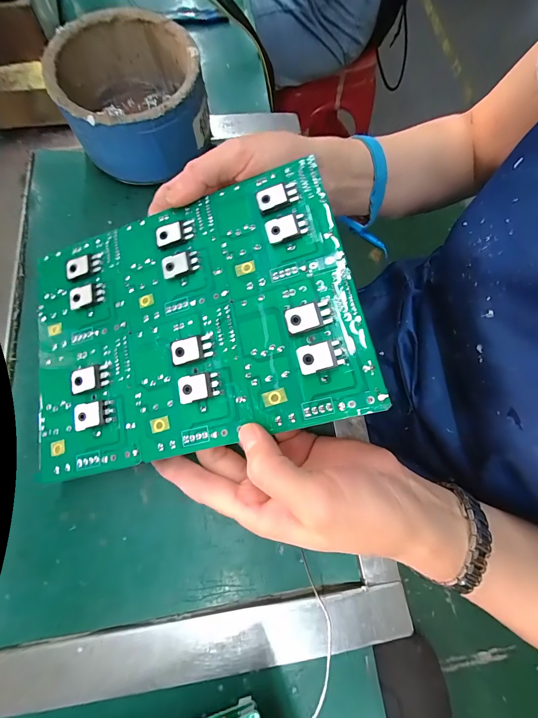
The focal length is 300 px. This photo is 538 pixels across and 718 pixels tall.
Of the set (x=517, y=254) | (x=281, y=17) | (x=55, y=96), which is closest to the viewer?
(x=517, y=254)

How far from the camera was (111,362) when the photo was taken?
0.648 feet

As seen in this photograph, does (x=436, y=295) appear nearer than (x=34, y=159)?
Yes

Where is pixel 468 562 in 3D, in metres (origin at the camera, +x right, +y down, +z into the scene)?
(0.111, 0.113, 0.168)

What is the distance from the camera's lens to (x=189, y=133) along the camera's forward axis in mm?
262

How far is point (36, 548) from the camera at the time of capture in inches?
7.85

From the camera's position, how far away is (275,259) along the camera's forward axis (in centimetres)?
18.5

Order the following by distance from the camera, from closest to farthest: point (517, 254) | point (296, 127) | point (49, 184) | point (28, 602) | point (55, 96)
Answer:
point (517, 254) < point (28, 602) < point (55, 96) < point (49, 184) < point (296, 127)

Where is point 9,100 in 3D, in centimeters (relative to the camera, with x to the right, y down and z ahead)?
(-23.1, -23.0, 26.8)

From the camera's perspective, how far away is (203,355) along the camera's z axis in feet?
0.590

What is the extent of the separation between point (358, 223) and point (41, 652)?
385 millimetres

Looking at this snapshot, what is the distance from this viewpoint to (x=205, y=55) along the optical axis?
13.31 inches

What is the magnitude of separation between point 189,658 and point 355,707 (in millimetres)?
103

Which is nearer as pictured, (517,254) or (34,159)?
(517,254)

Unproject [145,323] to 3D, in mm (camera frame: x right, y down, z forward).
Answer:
(-81, -23, 198)

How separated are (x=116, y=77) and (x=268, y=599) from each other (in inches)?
18.21

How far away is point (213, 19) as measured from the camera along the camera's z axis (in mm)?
356

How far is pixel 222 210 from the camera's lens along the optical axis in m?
0.201

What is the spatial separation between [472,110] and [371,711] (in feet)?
1.562

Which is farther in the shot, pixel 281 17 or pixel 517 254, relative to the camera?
pixel 281 17

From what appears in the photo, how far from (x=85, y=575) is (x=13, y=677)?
56 mm

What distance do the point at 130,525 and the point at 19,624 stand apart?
7.9cm

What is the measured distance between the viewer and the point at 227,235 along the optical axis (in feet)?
0.645
